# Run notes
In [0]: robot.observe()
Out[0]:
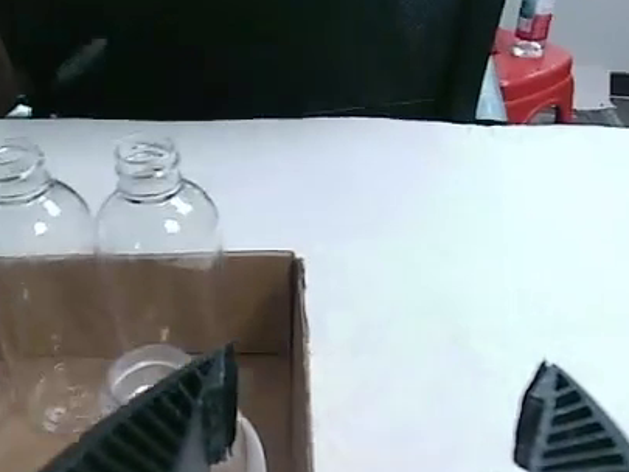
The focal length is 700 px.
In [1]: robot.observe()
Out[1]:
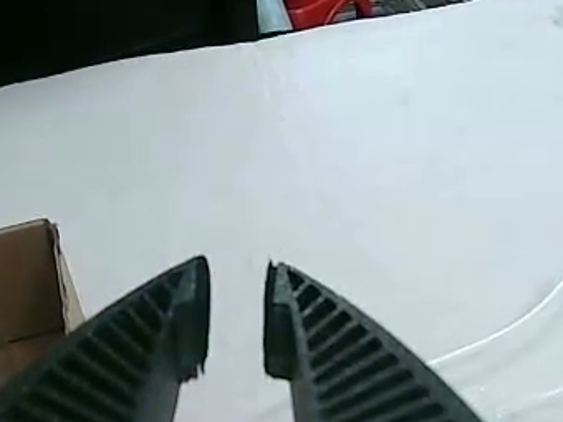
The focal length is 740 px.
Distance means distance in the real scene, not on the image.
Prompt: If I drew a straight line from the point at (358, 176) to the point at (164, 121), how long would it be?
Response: 12 cm

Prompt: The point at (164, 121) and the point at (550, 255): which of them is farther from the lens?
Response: the point at (164, 121)

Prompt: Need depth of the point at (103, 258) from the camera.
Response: 32 cm

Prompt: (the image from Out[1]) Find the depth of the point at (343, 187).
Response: 34 cm

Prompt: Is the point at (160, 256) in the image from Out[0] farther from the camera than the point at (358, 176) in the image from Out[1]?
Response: no

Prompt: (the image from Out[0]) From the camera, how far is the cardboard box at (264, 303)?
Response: 27 cm

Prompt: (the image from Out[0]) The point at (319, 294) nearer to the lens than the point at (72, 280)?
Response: no

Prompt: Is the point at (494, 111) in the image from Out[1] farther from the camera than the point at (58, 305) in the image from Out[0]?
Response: yes

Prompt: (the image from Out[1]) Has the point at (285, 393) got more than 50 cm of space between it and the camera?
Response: no

